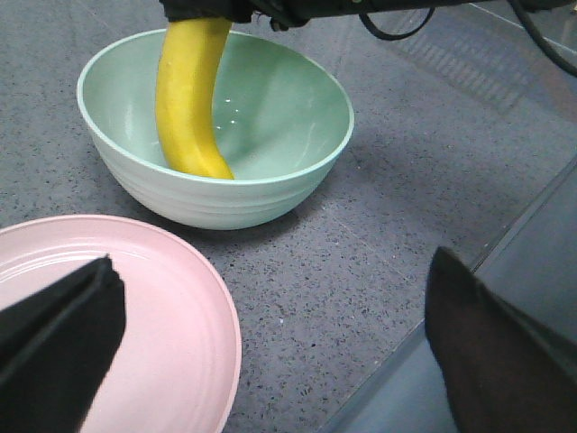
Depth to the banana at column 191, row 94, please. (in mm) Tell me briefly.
The banana at column 191, row 94 lies at roughly 299 mm from the camera.
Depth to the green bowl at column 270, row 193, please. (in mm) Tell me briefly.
The green bowl at column 270, row 193 lies at roughly 275 mm from the camera.
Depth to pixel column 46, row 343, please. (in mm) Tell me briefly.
Pixel column 46, row 343 lies at roughly 70 mm from the camera.
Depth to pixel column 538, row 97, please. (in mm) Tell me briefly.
Pixel column 538, row 97 lies at roughly 633 mm from the camera.
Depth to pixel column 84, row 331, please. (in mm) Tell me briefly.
Pixel column 84, row 331 lies at roughly 81 mm from the camera.
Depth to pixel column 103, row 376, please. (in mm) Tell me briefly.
Pixel column 103, row 376 lies at roughly 91 mm from the camera.
